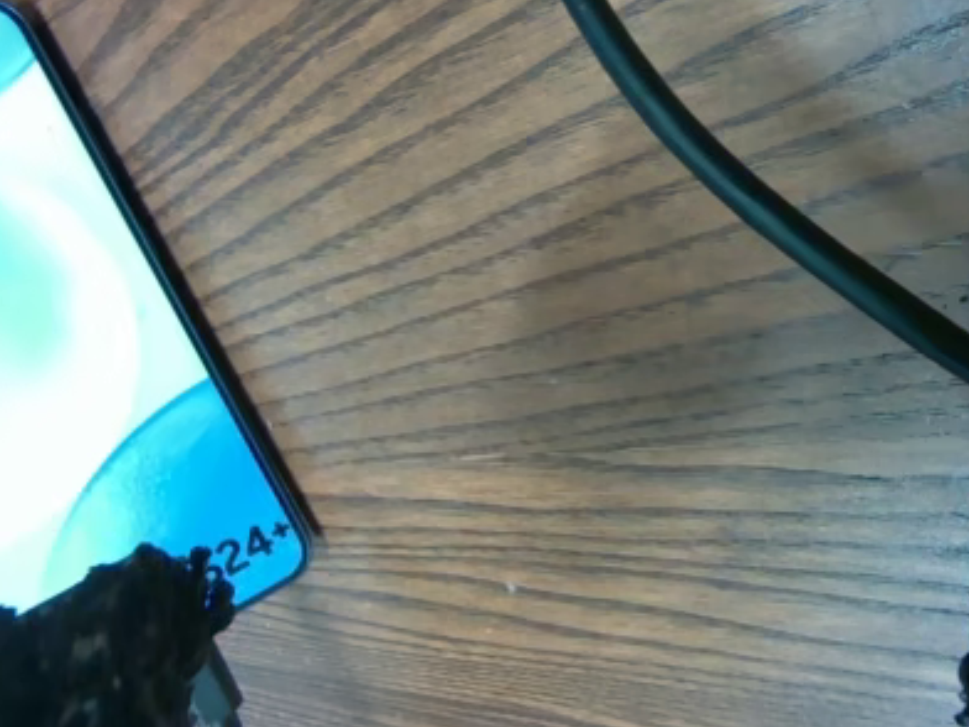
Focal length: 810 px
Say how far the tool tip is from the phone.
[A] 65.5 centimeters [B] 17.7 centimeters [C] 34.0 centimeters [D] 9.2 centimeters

[B] 17.7 centimeters

